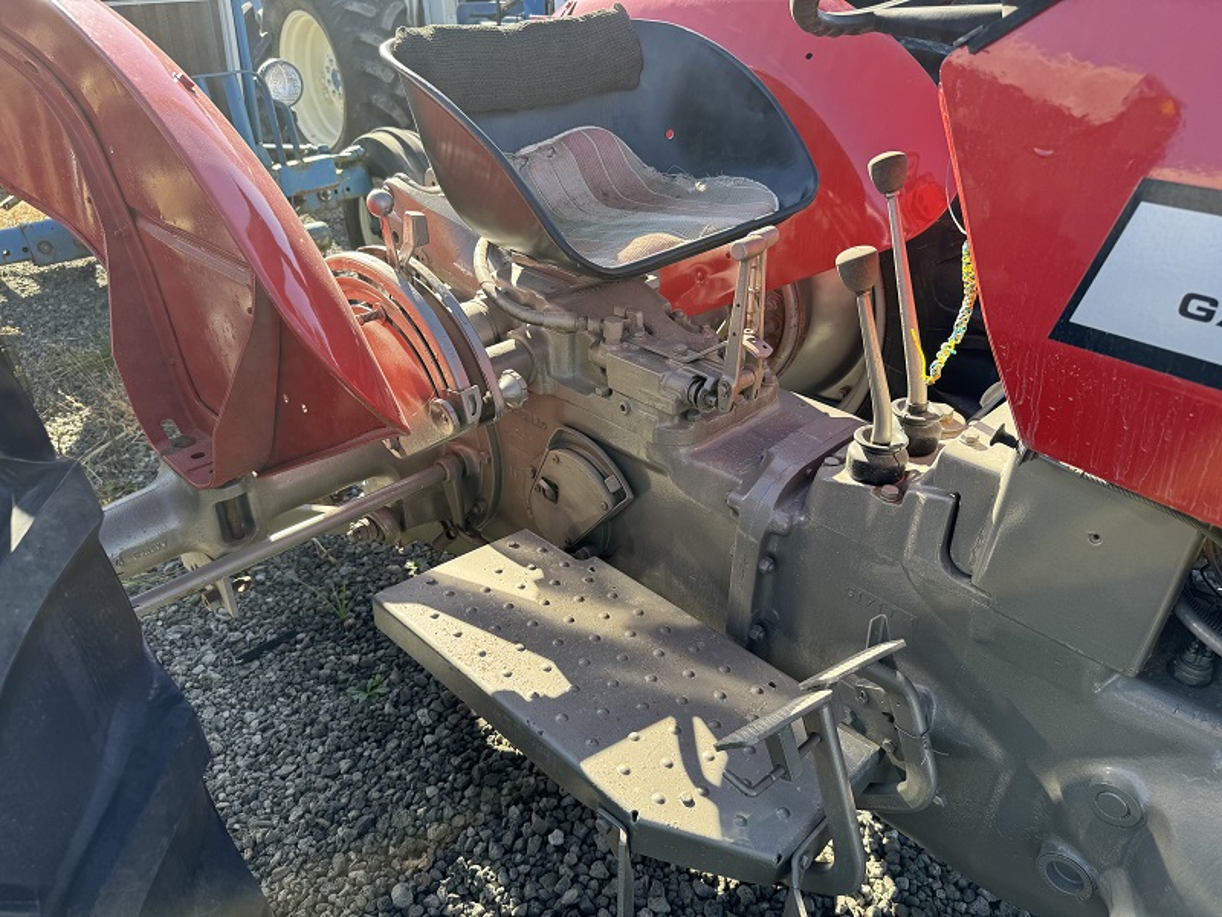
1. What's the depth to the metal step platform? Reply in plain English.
The metal step platform sits about 1.55 metres away.
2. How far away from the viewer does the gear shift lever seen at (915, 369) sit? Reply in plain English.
About 1.49 metres from the camera.
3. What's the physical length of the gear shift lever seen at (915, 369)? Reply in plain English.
Roughly 0.29 metres.
